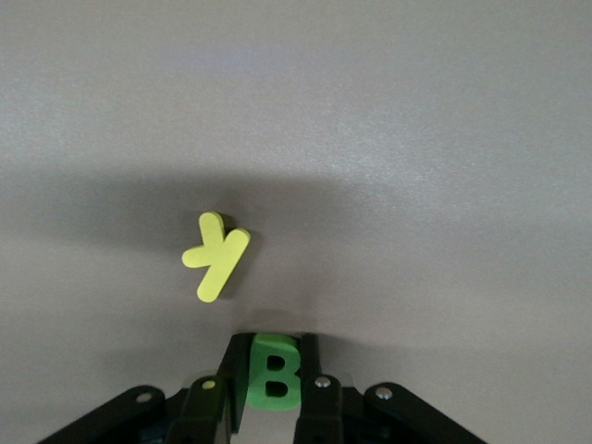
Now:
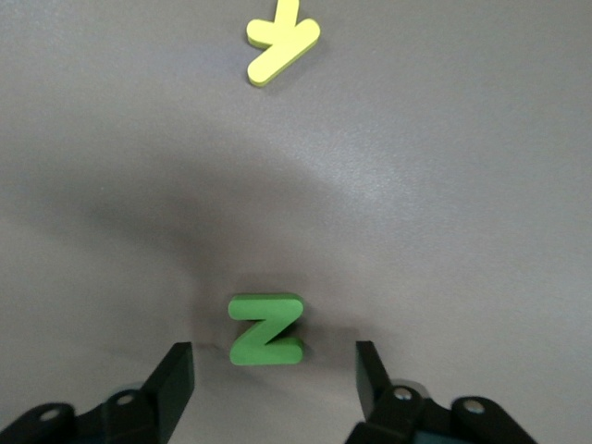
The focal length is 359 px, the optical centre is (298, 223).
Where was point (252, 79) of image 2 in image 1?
[203, 300]
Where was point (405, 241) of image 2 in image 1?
[404, 380]
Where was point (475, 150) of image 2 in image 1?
[440, 273]
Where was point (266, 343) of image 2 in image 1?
out of view
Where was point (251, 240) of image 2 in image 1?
[259, 429]
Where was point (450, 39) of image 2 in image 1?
[374, 184]
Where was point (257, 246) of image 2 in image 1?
[267, 432]
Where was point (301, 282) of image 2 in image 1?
out of view
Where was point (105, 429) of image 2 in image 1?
on the gripper
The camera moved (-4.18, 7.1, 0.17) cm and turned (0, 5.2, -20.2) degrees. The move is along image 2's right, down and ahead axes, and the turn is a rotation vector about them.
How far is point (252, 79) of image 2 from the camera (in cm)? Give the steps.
In image 1: (203, 300)
Lens distortion: small
With the camera's turn undone = (203, 300) rotated by (0, -5.2, 20.2) degrees = (146, 258)
Parallax in y = 258 - 79 = 179 px
Pixels from centre = 258 - 223 = 35 px
Depth = (focal length × move down - pixels from centre × move ahead) / parallax = (359 × 7.1 - 35 × 0.17) / 179 = (2548.9 - 5.95) / 179 = 2542.95 / 179 = 14.2 cm
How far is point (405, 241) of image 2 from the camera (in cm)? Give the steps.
In image 1: (404, 380)
Lens distortion: small
With the camera's turn undone = (404, 380) rotated by (0, -5.2, 20.2) degrees = (311, 399)
Parallax in y = 399 - 241 = 158 px
Pixels from centre = 399 - 223 = 176 px
Depth = (focal length × move down - pixels from centre × move ahead) / parallax = (359 × 7.1 - 176 × 0.17) / 158 = (2548.9 - 29.92) / 158 = 2518.98 / 158 = 15.9 cm
